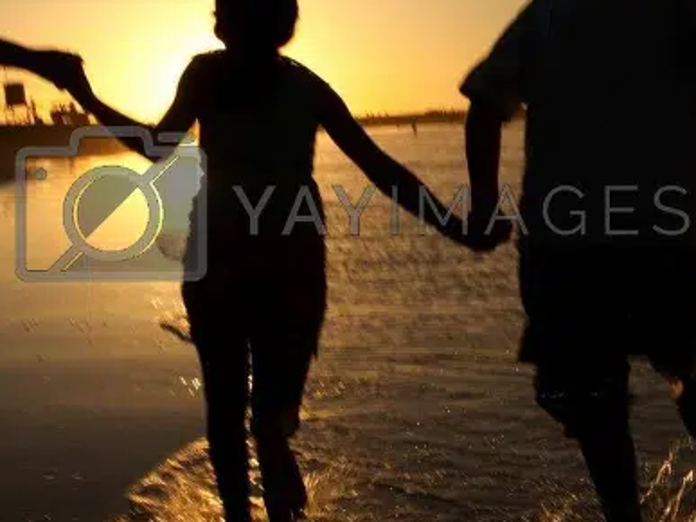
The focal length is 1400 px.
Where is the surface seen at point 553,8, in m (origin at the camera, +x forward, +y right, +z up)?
(3.67, 0.54, 0.67)

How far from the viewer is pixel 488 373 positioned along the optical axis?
672 cm

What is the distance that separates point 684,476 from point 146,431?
7.12ft

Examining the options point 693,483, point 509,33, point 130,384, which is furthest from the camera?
point 130,384

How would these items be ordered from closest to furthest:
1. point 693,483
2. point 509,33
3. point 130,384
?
point 509,33
point 693,483
point 130,384

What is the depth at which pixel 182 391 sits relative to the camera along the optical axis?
6.54 m

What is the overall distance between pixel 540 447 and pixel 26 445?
1973 millimetres

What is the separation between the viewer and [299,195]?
3.92 metres

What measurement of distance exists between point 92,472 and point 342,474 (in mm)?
899

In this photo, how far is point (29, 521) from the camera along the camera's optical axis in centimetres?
442

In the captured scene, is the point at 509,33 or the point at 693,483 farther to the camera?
the point at 693,483

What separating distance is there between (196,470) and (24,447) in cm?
77

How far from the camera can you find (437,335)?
792 cm

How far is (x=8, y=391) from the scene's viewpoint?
6.52 m

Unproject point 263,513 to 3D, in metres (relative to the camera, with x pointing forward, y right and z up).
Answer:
(4.57, -0.27, -0.82)

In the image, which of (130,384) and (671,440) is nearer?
(671,440)

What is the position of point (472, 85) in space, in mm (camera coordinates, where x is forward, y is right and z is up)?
(3733, 334, 471)

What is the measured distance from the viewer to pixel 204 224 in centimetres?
392

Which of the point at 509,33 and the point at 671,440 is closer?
the point at 509,33

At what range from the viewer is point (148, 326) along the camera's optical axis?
342 inches

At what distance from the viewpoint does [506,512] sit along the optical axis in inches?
176

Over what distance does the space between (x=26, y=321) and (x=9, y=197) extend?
65.2 feet

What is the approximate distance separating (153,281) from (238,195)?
308 inches
